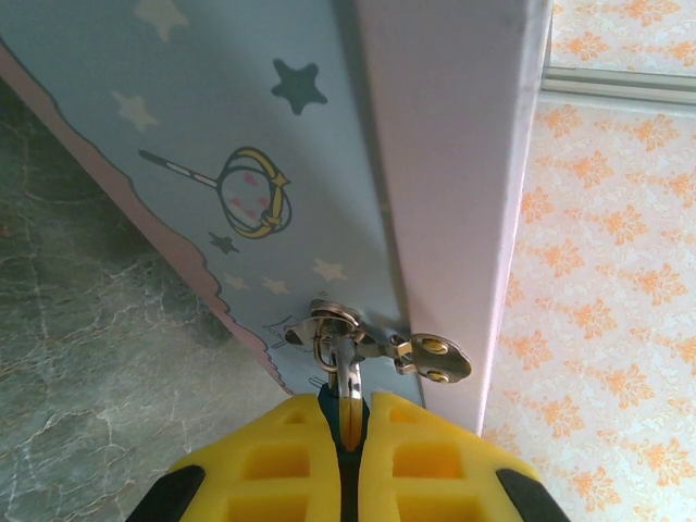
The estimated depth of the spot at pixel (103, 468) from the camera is 13.2 centimeters.
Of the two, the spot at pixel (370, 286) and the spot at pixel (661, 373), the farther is the spot at pixel (661, 373).
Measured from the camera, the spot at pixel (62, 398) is 11.4 centimeters away.
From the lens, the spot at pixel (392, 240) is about 7.5 centimeters away.
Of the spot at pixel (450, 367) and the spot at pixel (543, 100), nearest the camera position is the spot at pixel (450, 367).
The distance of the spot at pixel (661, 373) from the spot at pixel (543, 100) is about 43.9 centimeters.
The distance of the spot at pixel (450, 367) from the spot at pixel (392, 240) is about 3.7 centimeters.
